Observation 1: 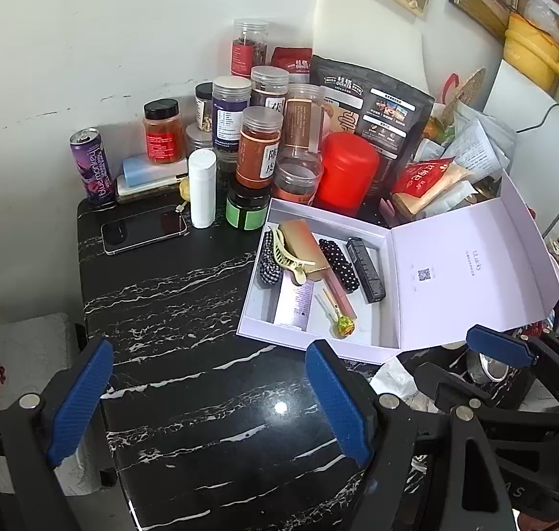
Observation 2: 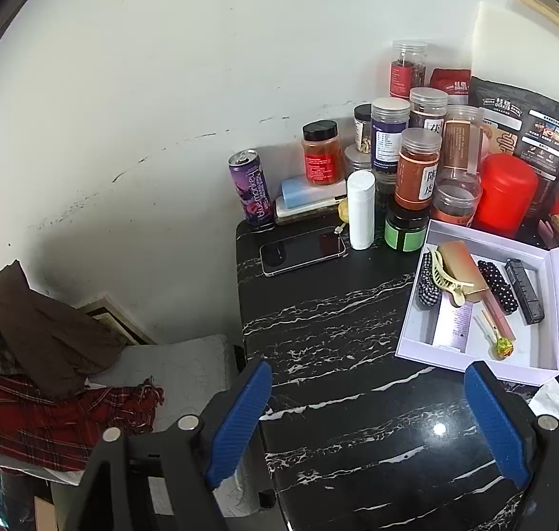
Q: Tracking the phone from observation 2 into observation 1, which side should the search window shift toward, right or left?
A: Left
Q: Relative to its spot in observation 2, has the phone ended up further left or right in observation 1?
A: Left
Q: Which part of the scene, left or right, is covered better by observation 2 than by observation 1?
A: Left
